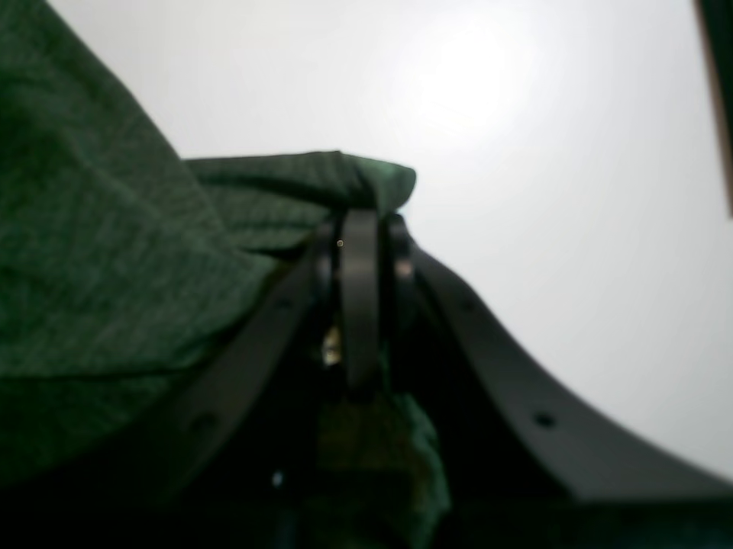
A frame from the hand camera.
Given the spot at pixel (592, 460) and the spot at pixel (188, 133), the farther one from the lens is the spot at pixel (188, 133).
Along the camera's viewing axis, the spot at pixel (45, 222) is 10.3 cm out.
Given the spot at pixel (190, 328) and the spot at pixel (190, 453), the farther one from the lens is the spot at pixel (190, 328).
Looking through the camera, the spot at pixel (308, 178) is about 11.4 cm away.
